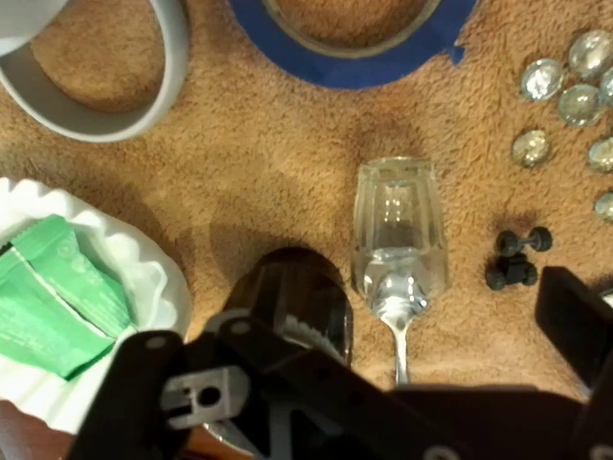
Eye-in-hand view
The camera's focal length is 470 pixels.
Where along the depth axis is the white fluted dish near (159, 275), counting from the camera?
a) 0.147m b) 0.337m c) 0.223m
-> c
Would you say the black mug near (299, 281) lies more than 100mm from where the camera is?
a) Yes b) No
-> a
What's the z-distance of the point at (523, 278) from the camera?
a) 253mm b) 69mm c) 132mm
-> a
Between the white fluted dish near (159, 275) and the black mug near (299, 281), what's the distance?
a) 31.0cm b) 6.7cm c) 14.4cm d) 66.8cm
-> b
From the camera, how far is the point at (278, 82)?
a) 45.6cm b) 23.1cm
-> b
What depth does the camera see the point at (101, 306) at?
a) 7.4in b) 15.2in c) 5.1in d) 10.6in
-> d
